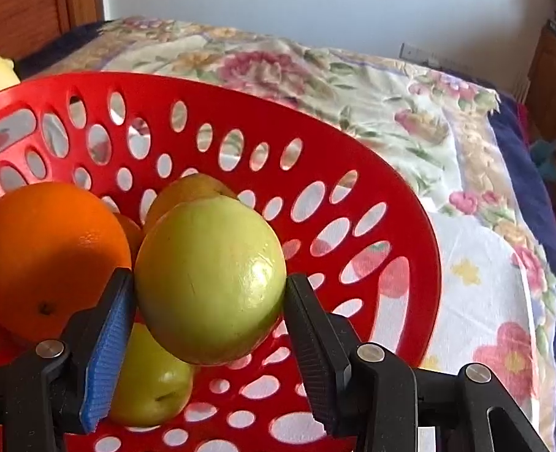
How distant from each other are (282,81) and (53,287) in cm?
96.2

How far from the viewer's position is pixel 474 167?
83.4 cm

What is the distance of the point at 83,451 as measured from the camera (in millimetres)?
108

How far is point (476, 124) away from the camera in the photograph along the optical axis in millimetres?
973

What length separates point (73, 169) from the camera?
214mm

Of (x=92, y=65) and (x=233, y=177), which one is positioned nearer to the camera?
(x=233, y=177)

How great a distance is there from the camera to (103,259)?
143 mm

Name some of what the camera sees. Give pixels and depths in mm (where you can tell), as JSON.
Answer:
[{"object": "green fruit", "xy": [152, 381], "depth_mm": 140}, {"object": "partly hidden yellowish fruit", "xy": [182, 191]}, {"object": "green apple", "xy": [213, 279], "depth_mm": 101}, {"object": "basket", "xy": [391, 215], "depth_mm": 164}, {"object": "white fruit-print cloth", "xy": [483, 283], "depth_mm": 257}]

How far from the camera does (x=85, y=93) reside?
20.5cm

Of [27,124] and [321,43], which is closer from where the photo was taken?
[27,124]

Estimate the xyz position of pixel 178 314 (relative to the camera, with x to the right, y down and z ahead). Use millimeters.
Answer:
(-27, 25, 100)

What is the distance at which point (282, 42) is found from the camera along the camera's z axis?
3.753ft

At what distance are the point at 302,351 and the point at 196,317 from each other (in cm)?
3.0

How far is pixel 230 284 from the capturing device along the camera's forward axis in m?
0.102

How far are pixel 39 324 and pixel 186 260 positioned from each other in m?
0.083

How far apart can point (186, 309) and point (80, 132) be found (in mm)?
172

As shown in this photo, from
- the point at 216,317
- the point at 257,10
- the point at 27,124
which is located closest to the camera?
the point at 216,317

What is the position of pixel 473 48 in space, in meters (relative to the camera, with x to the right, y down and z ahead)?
(1.089, -0.878, 1.658)
